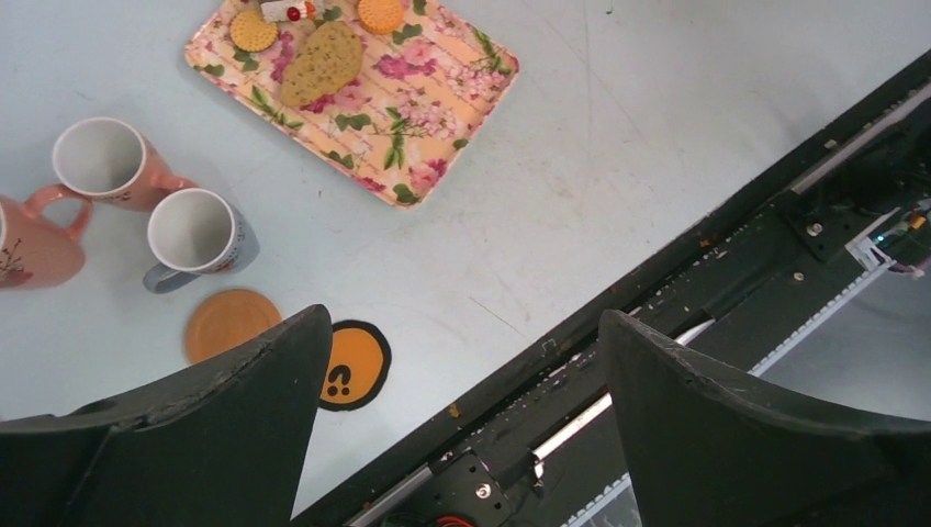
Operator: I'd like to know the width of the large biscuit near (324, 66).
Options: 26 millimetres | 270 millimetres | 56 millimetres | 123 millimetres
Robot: 56 millimetres
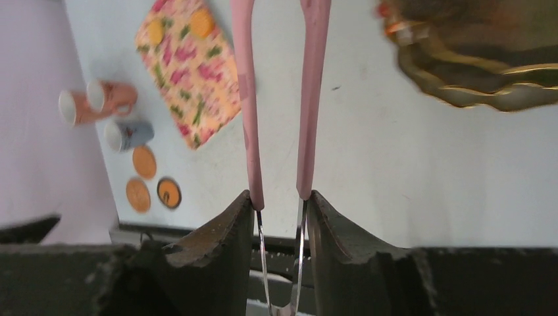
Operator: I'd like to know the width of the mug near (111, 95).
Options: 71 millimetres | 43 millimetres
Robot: 71 millimetres
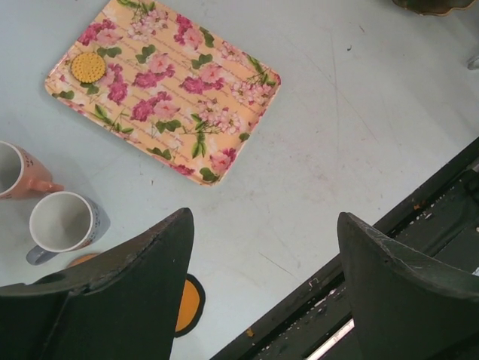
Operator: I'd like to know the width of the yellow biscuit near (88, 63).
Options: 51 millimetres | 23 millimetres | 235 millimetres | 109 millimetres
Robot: 51 millimetres
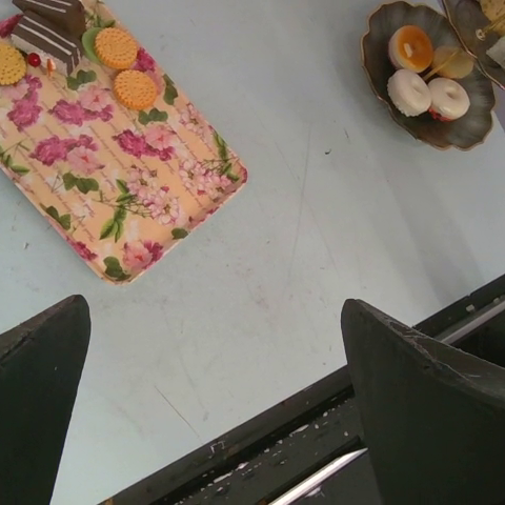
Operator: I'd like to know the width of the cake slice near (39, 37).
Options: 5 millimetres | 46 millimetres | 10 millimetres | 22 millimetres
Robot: 46 millimetres
